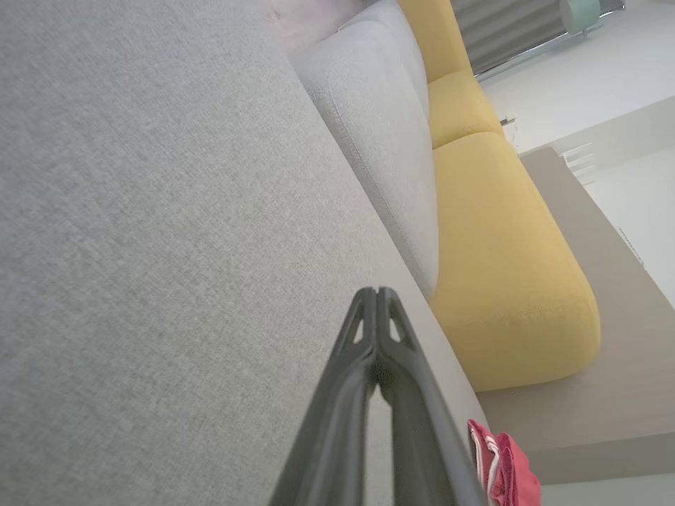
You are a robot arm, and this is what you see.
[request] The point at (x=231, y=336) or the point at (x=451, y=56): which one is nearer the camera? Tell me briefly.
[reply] The point at (x=231, y=336), it seems.
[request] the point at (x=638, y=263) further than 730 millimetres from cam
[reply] Yep
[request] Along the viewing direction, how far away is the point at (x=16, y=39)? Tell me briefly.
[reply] That's 146 millimetres.
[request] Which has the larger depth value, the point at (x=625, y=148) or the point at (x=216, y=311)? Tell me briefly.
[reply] the point at (x=625, y=148)
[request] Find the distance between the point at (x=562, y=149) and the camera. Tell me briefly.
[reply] Roughly 1751 millimetres.
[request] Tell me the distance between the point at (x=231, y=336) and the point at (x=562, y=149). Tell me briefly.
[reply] The distance is about 2106 millimetres.
